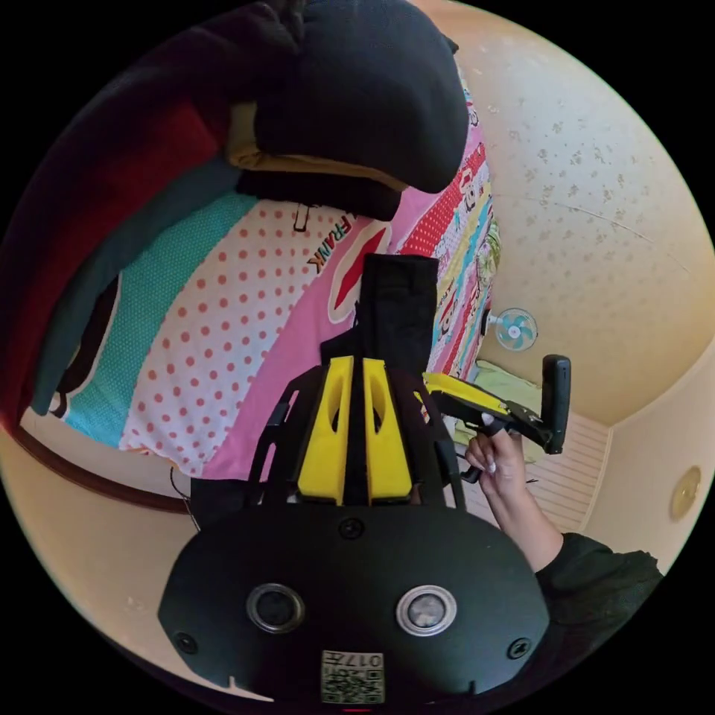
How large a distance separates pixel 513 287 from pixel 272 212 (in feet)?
5.656

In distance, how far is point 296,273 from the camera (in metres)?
0.210

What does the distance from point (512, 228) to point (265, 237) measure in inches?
58.05

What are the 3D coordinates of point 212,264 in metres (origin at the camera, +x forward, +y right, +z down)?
(0.138, -0.125, -0.085)

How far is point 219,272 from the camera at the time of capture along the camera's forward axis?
0.146 meters

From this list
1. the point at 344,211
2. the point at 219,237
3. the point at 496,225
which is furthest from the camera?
the point at 496,225

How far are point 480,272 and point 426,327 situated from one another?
0.831 meters

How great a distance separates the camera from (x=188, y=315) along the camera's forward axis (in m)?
0.135

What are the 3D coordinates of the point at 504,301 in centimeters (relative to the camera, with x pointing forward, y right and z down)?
(143.2, 116.7, -52.0)

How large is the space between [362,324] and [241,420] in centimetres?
21.7

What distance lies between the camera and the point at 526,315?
1.226 metres

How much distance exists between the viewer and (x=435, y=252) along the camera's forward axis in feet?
1.518

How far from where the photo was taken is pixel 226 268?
149mm

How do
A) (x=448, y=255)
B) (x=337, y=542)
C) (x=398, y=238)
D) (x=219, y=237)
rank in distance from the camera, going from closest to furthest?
(x=337, y=542) → (x=219, y=237) → (x=398, y=238) → (x=448, y=255)

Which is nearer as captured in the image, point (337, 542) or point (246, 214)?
point (337, 542)

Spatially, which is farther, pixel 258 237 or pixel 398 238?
pixel 398 238

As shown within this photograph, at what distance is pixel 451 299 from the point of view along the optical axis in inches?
26.12

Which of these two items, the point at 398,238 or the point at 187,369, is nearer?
the point at 187,369

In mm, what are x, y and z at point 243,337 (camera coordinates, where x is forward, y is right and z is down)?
(182, -113, -27)

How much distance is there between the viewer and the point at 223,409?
0.599 feet

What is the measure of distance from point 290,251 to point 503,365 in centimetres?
257.4

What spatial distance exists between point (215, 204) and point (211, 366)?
144mm

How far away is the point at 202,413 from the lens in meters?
0.165
